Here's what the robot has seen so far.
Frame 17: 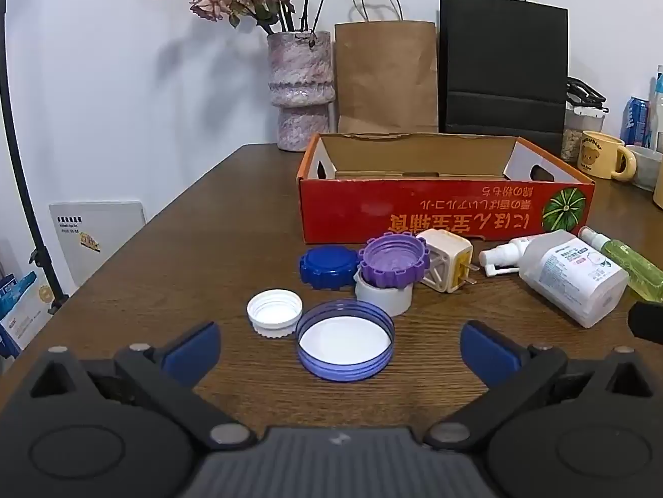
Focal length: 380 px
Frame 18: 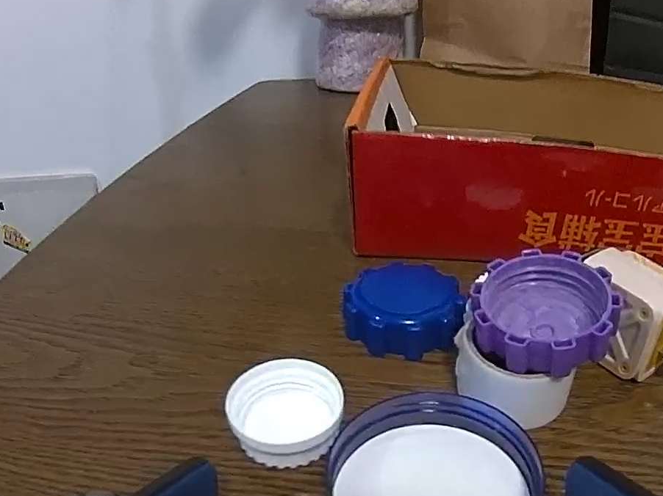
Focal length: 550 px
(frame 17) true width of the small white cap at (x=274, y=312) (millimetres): 41
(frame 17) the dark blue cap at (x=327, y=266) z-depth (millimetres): 327
